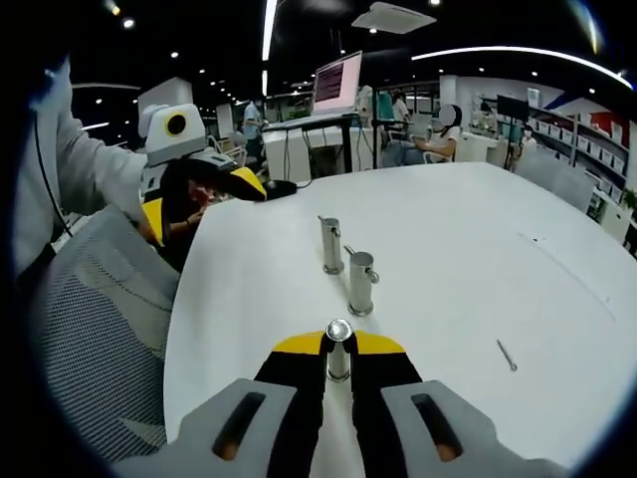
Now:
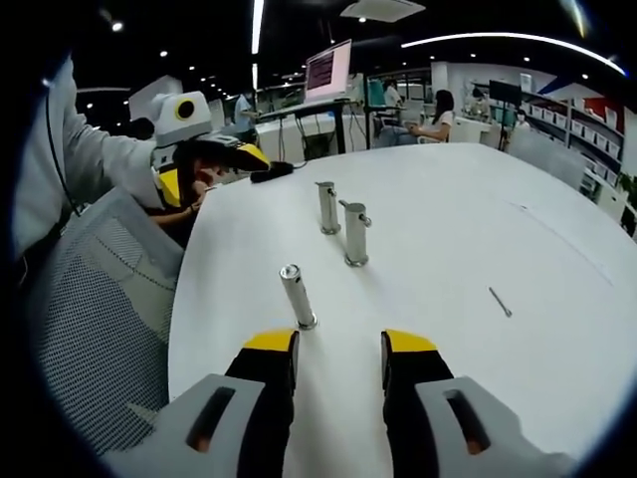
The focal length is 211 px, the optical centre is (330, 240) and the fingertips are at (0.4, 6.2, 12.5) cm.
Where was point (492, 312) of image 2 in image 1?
[497, 364]
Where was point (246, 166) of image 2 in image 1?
[240, 192]
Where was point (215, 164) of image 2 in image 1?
[209, 186]
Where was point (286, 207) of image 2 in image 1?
[287, 235]
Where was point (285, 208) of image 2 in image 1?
[286, 236]
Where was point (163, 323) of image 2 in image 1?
[159, 342]
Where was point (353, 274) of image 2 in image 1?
[356, 322]
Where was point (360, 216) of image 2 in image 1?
[367, 270]
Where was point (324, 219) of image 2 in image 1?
[327, 258]
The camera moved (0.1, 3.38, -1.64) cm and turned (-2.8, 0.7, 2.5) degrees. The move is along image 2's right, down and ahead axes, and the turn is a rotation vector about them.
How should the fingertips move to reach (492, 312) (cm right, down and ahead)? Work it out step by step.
In image 1: (497, 364)
Lens distortion: too large to triangulate
Depth ≈ 14.4 cm
Right of the camera ≈ 15.0 cm
Down from the camera ≈ 6.7 cm
Offset = (right, down, depth) - fingertips = (15.0, 6.7, 14.4) - (0.4, 6.2, 12.5) = (14.6, 0.5, 1.9) cm
Between the fingers? no
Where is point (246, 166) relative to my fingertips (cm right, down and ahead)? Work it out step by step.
In image 1: (240, 192)
Lens distortion: too large to triangulate
Depth ≈ 20.8 cm
Right of the camera ≈ -9.3 cm
Down from the camera ≈ -8.1 cm
Offset = (right, down, depth) - fingertips = (-9.3, -8.1, 20.8) - (0.4, 6.2, 12.5) = (-9.7, -14.3, 8.3) cm
Between the fingers? no
